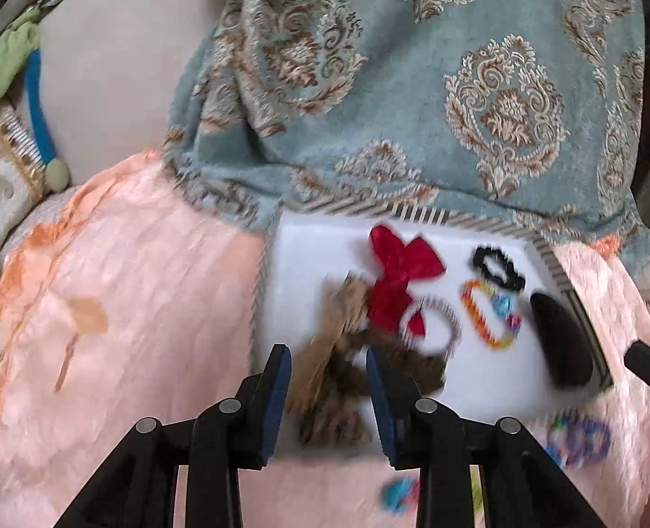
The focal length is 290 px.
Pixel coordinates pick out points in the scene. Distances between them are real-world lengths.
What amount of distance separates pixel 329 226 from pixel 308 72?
0.21 metres

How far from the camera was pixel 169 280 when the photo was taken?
9.30 inches

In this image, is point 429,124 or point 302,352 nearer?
point 302,352

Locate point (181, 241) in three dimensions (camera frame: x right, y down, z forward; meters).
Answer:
(-0.152, -0.025, 0.277)

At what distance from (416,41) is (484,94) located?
4.51 inches

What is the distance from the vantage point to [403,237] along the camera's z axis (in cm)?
29.5

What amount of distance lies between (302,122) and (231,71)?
0.12m

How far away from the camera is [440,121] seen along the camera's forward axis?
0.31m

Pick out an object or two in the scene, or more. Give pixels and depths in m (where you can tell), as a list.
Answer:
- brown scrunchie [413,367]: 0.175 m
- peach bedspread [122,301]: 0.216 m
- red bow [399,269]: 0.235 m
- tan dotted bow [343,306]: 0.202 m
- striped-rim tray [556,264]: 0.259 m
- braided bracelet [436,325]

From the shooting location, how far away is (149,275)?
23.9 cm

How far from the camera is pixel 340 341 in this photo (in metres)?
0.18

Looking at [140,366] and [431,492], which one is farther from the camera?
[140,366]

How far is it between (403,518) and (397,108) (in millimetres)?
409

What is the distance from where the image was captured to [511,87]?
0.915 feet

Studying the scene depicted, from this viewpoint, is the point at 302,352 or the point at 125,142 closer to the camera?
the point at 302,352

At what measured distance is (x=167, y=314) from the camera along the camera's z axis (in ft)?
0.68

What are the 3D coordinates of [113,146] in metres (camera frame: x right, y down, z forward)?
(-0.384, -0.220, 0.380)

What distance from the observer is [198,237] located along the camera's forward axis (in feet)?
0.91
